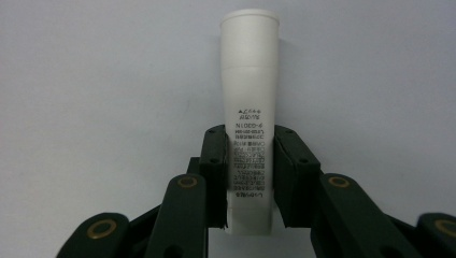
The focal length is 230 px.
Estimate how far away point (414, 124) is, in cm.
10.3
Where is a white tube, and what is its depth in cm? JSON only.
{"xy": [250, 81], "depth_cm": 7.5}
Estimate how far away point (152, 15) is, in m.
0.118
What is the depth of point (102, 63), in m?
0.123
